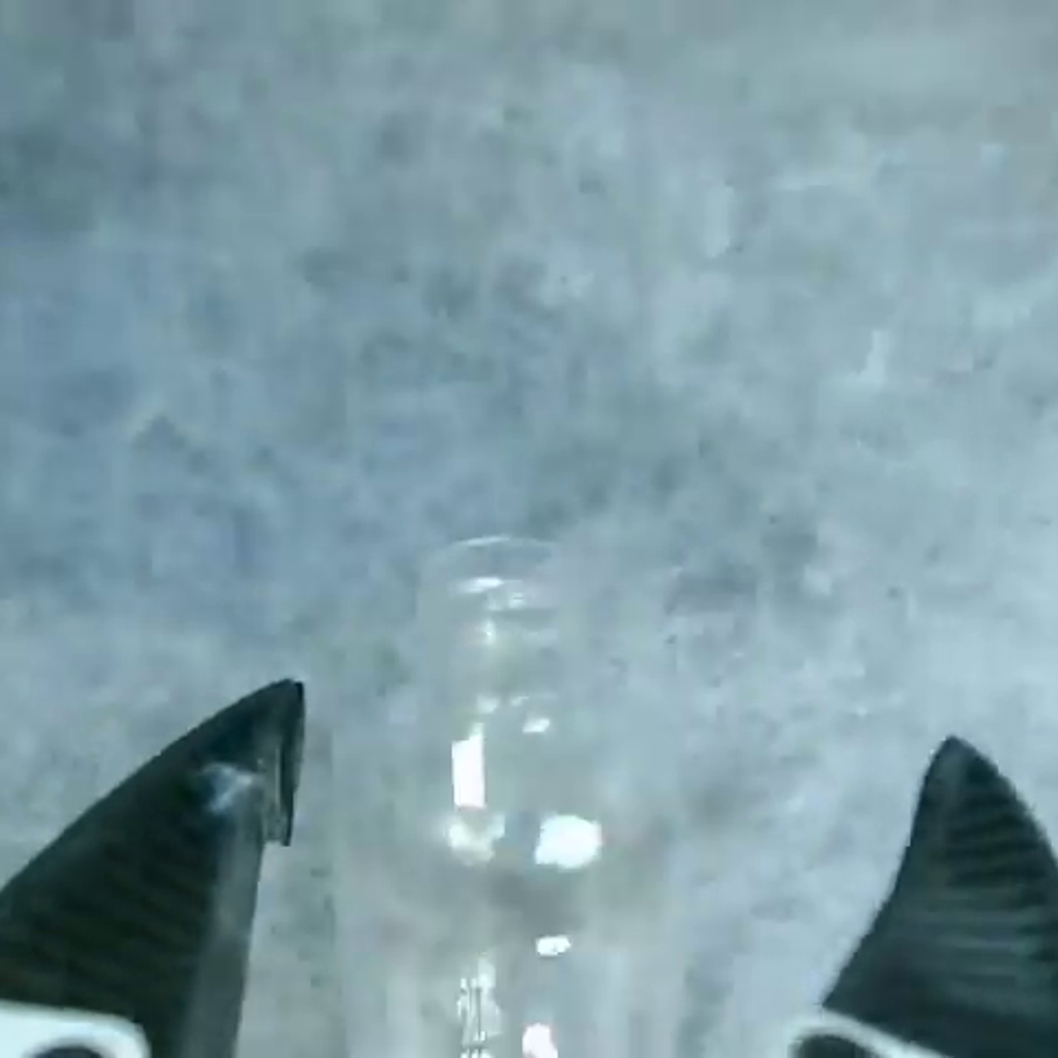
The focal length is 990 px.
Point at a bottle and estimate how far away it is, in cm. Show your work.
Position in the image: (505, 871)
Edge pixels: (338, 804), (662, 795)
Apparent size = √((662 - 338)² + (804 - 795)²) = 324 px
Actual size ≈ 4.5 cm
Distance = focal length · actual size / apparent size = 990 · 4.5 / 324 = 13.8 cm
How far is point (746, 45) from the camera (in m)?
0.108
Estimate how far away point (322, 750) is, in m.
0.136
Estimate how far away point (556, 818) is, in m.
0.140
